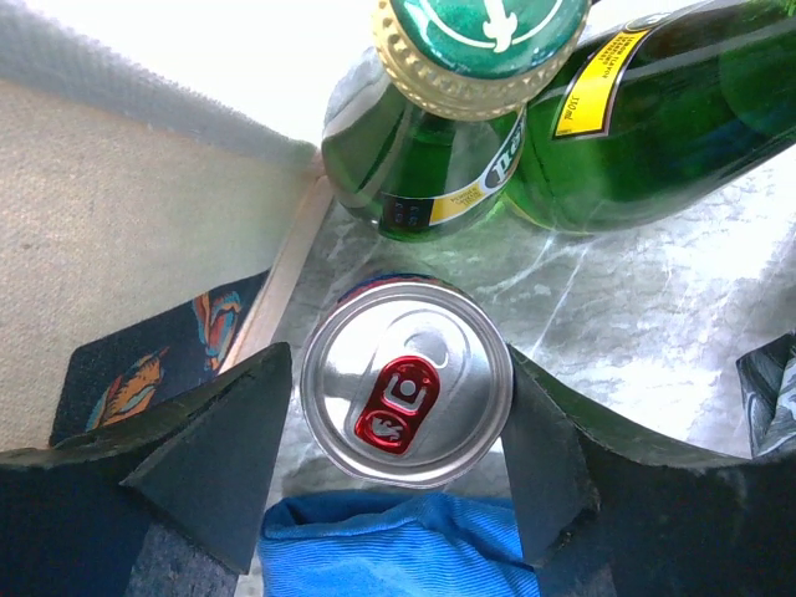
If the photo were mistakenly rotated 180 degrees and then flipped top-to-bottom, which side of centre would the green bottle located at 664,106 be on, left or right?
left
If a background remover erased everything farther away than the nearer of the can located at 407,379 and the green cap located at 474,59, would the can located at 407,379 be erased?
yes
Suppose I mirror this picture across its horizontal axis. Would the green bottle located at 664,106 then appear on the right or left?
right
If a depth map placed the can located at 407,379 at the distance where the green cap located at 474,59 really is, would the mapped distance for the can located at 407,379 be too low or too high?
too low
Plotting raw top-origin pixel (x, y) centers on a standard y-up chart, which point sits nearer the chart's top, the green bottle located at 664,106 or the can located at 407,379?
the can
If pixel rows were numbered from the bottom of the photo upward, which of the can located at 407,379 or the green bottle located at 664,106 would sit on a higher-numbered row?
the green bottle
